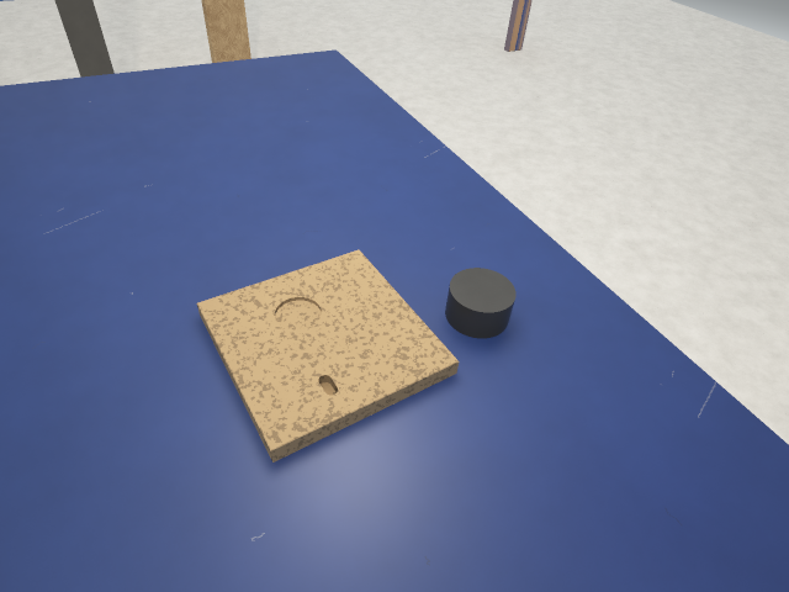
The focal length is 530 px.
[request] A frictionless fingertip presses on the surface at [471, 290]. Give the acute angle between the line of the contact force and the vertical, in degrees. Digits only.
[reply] 0
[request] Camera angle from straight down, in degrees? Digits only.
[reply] 47
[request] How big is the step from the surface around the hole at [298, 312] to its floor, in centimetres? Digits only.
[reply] 0.3
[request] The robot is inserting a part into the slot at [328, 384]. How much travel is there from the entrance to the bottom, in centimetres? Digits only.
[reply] 0.7
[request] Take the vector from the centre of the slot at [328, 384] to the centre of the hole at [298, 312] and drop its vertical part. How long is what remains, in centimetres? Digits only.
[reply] 6.6
